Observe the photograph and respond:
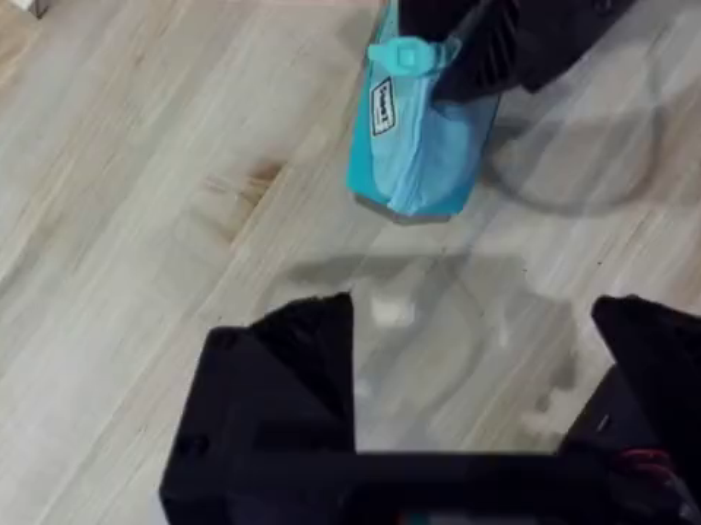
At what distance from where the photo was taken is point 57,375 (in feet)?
1.36

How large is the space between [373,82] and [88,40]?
0.866ft

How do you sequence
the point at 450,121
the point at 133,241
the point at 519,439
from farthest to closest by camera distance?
the point at 133,241 → the point at 519,439 → the point at 450,121

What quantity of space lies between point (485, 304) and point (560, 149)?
0.13 m

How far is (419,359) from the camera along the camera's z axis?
39.8 cm

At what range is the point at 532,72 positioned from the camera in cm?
20.9

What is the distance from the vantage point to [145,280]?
16.34 inches

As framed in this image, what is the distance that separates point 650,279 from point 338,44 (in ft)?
0.97

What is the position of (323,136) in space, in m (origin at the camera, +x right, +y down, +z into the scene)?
(-0.021, -0.098, 0.413)

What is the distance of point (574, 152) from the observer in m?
0.40

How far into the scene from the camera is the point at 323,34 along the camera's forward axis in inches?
16.46

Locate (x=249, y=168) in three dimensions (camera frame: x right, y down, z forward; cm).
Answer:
(-7.9, -7.3, 41.5)

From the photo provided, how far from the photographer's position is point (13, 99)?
1.416 ft

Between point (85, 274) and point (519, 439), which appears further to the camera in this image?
point (85, 274)

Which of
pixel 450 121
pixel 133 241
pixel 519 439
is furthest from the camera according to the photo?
pixel 133 241

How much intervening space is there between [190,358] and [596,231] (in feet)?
1.05

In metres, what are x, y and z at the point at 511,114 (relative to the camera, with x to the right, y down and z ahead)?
(0.123, -0.113, 0.405)

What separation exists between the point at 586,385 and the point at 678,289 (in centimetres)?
9.8

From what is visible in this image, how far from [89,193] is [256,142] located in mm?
138

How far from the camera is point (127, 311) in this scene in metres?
0.41

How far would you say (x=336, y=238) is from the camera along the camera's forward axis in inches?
16.04

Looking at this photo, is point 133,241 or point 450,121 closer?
point 450,121

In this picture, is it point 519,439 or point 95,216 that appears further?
point 95,216
